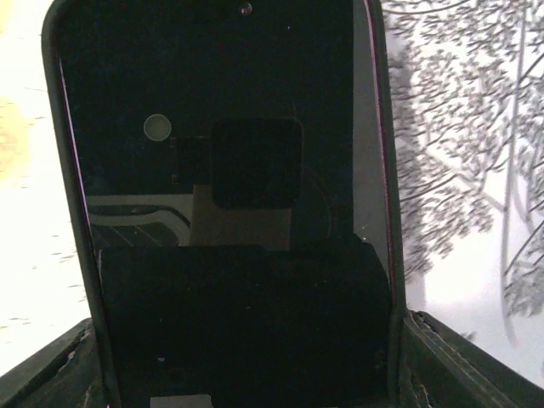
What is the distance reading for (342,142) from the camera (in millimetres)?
90

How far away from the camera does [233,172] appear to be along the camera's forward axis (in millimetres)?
87

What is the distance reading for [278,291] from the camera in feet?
0.296

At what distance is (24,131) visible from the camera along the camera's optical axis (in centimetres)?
9.5

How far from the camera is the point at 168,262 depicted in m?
0.087

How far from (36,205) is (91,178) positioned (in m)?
0.028

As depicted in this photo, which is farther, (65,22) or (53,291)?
(53,291)

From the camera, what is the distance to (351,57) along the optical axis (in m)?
0.088

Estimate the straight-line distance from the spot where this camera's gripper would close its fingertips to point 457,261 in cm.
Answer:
6.0

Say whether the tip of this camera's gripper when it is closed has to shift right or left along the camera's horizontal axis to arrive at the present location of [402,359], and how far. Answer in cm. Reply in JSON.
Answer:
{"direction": "right", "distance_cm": 3.8}

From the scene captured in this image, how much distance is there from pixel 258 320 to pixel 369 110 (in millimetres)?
58

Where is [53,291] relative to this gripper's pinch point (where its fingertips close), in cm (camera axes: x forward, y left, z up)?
(0.6, 5.9, 0.9)

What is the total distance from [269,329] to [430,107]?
7.2 cm

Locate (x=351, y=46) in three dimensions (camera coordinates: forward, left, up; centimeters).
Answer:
(8.8, -1.9, 3.7)

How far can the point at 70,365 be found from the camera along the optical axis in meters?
0.073

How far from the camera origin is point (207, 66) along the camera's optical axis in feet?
0.276

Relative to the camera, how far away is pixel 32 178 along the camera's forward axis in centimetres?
9.7

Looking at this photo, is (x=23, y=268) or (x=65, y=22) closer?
(x=65, y=22)

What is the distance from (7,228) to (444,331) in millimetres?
116

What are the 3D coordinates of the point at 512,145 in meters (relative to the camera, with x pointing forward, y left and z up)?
(0.102, -0.064, 0.016)

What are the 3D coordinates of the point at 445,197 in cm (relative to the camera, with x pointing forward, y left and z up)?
(10.3, -4.7, 0.2)

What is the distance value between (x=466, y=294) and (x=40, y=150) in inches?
4.96

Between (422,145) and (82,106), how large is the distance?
8.7 centimetres

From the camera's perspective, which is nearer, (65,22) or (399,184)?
(65,22)
